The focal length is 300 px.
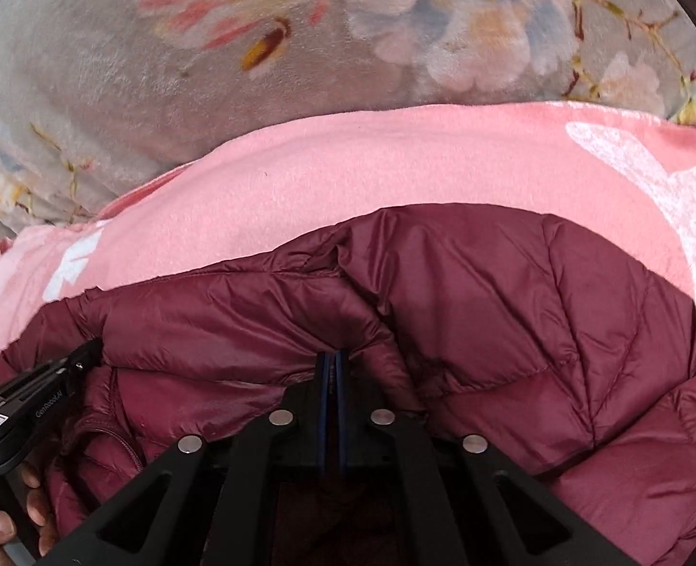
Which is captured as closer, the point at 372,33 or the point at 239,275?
the point at 239,275

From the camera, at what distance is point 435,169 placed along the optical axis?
0.163 metres

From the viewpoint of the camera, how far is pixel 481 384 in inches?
3.50

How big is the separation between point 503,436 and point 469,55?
271mm

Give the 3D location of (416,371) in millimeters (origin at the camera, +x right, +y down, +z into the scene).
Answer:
(25, 32, 101)

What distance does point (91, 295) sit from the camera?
16.5cm

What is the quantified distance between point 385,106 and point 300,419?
26.3cm

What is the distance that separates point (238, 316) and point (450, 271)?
0.286 feet

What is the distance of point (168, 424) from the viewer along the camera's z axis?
0.107 meters

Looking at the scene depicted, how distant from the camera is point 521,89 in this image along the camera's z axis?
0.205 metres

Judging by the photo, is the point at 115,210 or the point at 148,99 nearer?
the point at 148,99

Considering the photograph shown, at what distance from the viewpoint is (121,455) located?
0.098 metres

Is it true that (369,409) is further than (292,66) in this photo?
No

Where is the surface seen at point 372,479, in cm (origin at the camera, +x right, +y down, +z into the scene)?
(0.7, 5.2, 6.6)

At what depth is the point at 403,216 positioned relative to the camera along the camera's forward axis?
0.372 feet

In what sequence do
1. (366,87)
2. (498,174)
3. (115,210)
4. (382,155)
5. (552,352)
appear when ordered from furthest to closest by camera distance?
(115,210) → (366,87) → (382,155) → (498,174) → (552,352)

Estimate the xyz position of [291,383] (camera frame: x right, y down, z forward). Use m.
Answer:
(-0.022, 0.041, 0.114)

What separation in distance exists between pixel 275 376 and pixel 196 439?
0.168 feet

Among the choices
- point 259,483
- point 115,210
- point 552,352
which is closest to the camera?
point 259,483

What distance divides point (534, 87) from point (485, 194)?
0.188 meters

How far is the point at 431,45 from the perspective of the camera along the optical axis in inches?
7.03

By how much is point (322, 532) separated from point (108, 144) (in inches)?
14.67

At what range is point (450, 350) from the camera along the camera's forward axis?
9.2 cm
